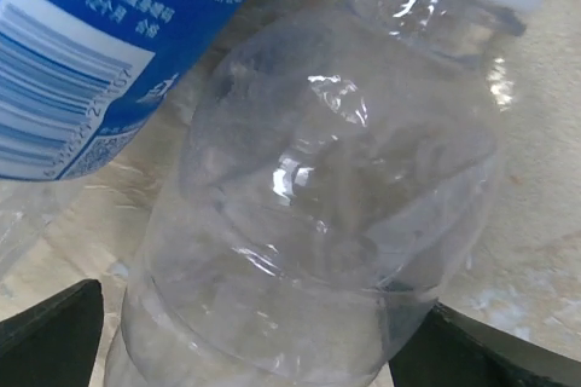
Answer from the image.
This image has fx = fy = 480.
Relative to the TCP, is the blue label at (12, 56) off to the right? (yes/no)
No.

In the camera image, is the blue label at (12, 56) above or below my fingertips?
Above.

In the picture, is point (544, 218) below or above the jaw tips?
Above.

